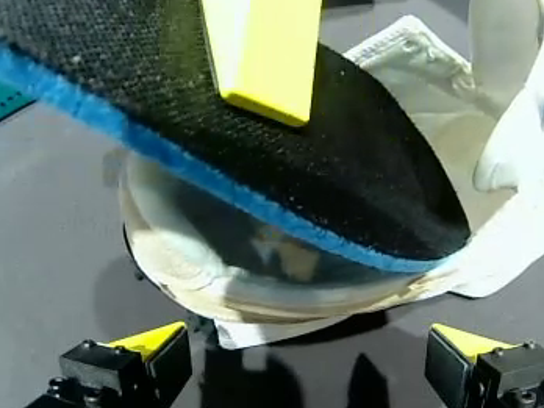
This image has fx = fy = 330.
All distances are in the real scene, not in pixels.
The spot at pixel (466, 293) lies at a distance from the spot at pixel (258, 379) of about 13 cm.
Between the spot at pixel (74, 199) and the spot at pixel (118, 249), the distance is 6 cm.
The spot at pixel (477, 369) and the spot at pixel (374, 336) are 11 cm apart.
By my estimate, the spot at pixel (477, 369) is 7 cm from the camera.
